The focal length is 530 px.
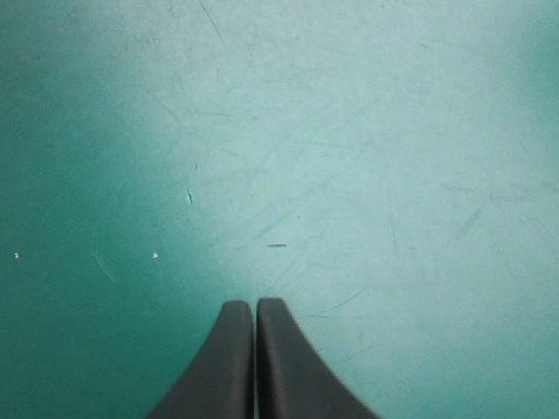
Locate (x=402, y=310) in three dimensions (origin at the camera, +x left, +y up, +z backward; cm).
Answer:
(-6.0, -5.0, -26.8)

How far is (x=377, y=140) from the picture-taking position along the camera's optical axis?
28.5cm

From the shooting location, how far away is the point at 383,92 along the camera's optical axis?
0.952 feet

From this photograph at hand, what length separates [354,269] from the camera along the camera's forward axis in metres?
0.270

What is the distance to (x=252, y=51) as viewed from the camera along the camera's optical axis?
11.36 inches

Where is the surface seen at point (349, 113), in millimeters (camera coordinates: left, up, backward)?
(-37, 51, -286)

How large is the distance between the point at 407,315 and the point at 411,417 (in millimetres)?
46

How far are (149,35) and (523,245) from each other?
0.734 feet

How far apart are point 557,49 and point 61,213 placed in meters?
0.279

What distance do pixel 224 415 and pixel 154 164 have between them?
21.2 cm

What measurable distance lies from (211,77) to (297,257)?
10.7 centimetres

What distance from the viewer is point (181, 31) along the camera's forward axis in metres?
0.287

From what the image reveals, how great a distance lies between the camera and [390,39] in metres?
0.297

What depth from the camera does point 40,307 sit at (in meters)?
0.252

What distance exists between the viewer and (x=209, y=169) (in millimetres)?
273

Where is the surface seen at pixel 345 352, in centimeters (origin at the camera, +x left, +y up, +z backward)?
(-3.1, -6.9, -26.1)

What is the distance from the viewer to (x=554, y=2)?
0.309m
